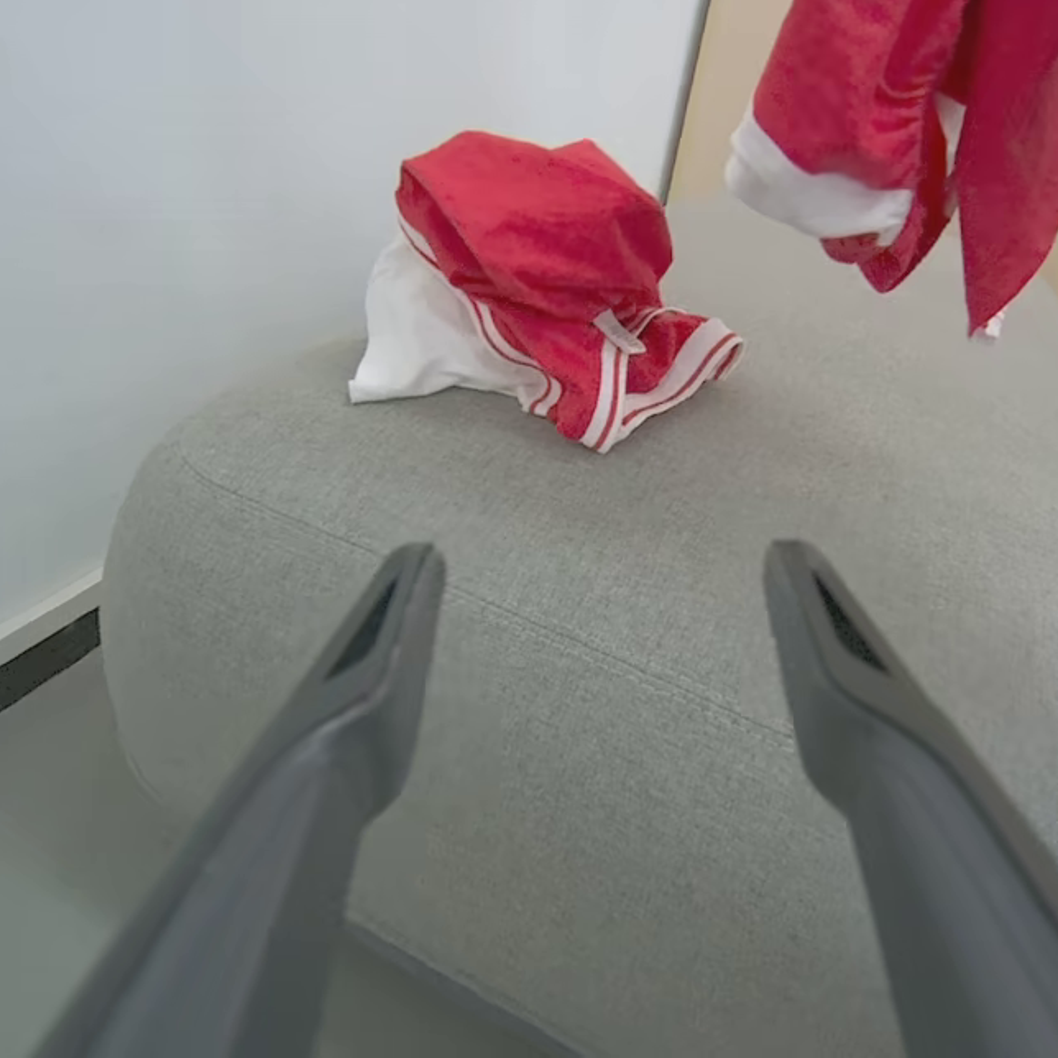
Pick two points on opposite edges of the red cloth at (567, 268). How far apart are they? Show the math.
Actual size ≈ 17.3 cm
Edge pixels: (472, 131), (665, 409)
Size in the image = √((665 − 472)² + (409 − 131)²) = 338 px
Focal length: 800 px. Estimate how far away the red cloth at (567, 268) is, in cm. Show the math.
Depth = focal length × actual size ÷ size in the image = 800 × 17.3 ÷ 338 = 40.9 cm
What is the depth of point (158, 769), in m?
0.446
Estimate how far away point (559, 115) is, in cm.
111.6
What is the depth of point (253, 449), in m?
0.402
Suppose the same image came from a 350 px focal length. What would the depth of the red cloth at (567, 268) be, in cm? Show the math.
Depth = focal length × actual size ÷ size in the image = 350 × 17.3 ÷ 338 = 17.9 cm
